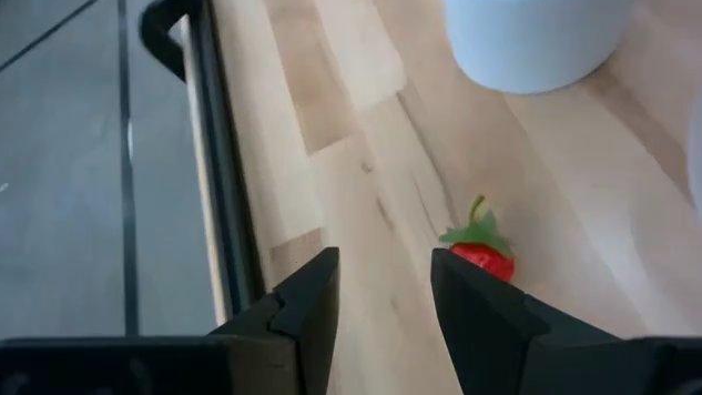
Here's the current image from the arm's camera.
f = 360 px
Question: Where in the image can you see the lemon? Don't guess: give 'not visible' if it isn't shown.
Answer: not visible

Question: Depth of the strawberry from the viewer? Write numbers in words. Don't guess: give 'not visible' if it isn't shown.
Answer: Seventeen centimetres

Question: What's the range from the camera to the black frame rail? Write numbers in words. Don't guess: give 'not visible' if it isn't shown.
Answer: Twenty-seven centimetres

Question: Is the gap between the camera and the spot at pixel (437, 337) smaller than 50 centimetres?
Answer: Yep

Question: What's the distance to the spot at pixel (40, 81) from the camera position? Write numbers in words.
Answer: Two hundred forty-seven centimetres

